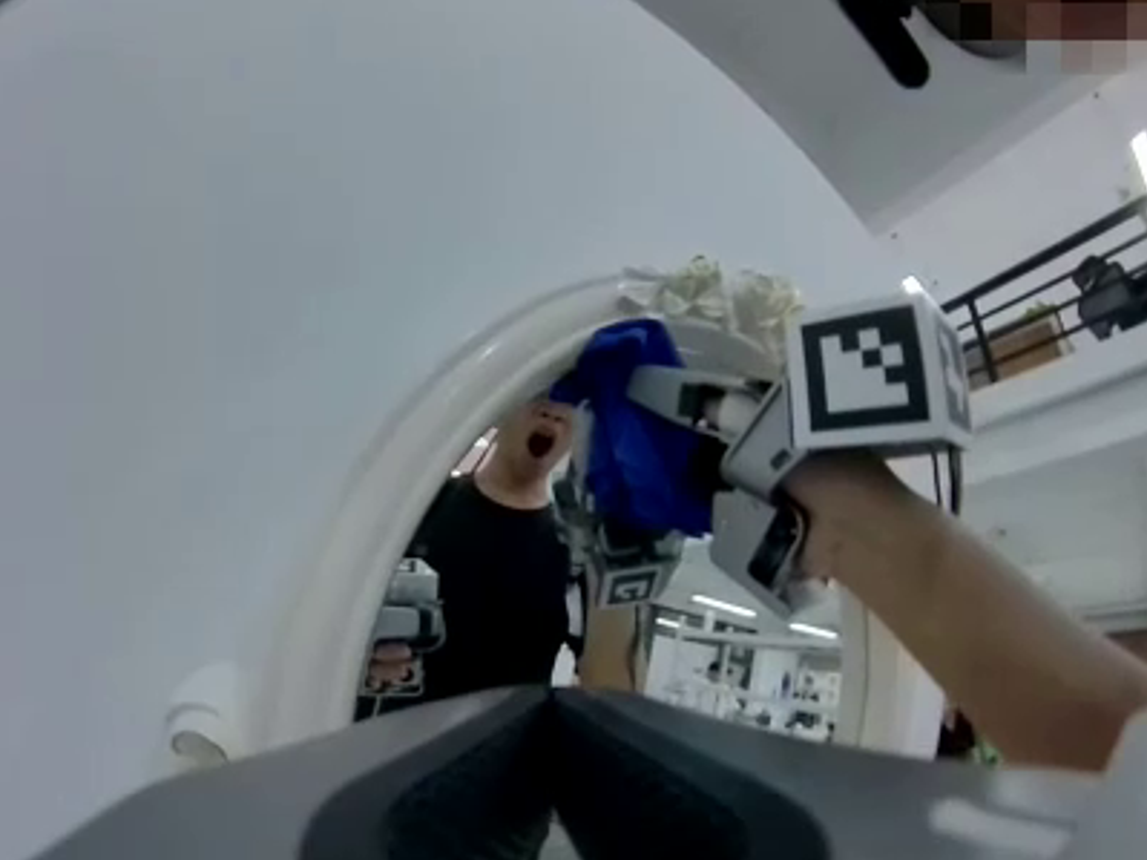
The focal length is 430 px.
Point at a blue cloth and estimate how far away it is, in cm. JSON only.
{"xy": [636, 470], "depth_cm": 29.0}
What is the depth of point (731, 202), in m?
0.462
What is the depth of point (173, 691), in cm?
16.6
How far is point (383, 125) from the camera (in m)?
0.293
